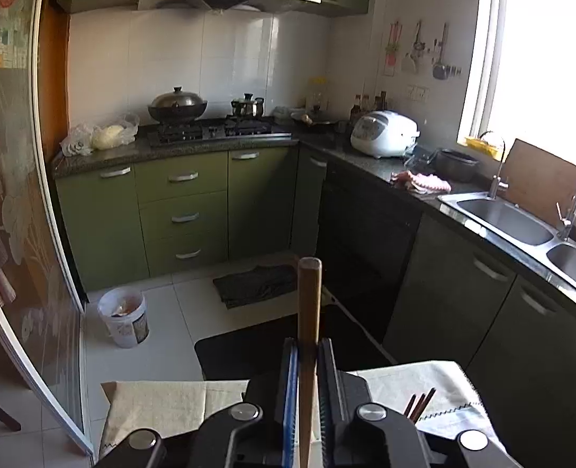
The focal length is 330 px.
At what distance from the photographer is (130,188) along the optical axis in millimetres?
1423

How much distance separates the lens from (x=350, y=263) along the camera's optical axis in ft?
4.884

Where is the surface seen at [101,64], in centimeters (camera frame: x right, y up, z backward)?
(-109.3, 102.2, -149.3)

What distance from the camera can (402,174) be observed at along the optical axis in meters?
1.096

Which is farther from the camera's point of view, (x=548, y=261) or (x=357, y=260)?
(x=357, y=260)

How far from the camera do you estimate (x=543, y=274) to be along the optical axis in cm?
66.6

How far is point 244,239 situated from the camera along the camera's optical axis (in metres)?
1.872

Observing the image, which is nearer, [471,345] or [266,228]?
[471,345]

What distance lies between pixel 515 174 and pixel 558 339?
784mm

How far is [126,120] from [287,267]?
1337mm

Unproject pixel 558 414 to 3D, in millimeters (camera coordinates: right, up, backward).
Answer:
(772, -492, -576)

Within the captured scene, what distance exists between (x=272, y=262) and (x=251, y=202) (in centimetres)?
44.5

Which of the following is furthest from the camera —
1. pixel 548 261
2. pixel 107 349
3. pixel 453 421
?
pixel 107 349

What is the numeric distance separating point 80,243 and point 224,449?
1703 millimetres

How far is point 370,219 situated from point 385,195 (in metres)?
0.142

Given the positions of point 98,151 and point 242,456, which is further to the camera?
point 98,151

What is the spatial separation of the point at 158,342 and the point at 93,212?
2.317ft

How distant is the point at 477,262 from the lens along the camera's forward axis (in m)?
0.853

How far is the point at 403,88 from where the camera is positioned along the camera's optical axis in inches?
65.40

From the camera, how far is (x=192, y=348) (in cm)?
140.1

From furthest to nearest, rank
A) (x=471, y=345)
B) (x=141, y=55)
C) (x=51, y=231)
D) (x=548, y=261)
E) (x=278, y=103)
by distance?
(x=278, y=103), (x=141, y=55), (x=51, y=231), (x=471, y=345), (x=548, y=261)

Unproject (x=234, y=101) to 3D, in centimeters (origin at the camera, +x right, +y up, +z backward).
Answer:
(-30.7, 75.5, -172.6)

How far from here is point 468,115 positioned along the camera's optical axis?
4.520 feet
